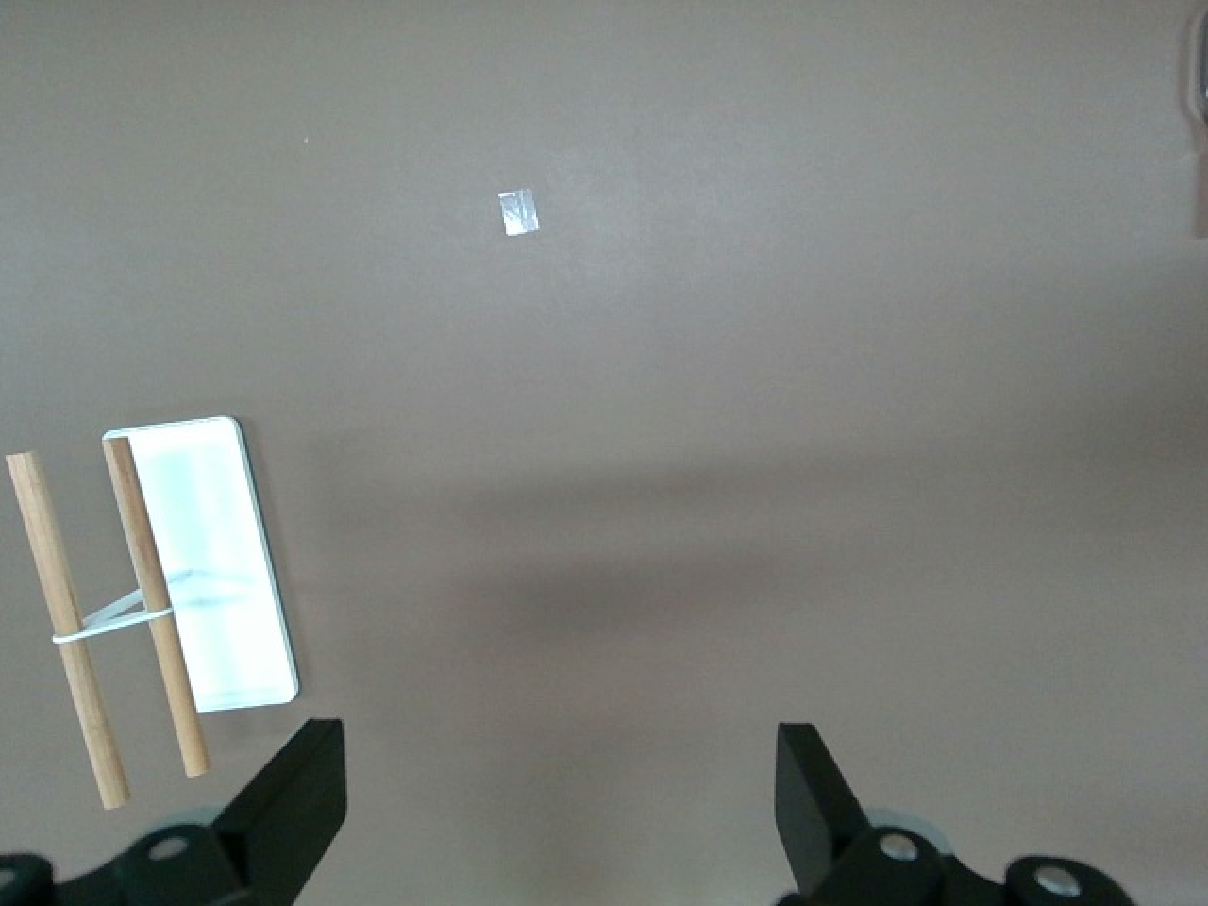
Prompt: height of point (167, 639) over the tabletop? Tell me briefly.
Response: Its height is 0.107 m.

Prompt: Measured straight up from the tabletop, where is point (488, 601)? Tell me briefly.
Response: Its height is 0.000 m.

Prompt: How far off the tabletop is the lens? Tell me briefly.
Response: It's 0.562 m up.

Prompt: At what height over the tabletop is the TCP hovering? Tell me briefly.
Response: The drop is 0.412 m.

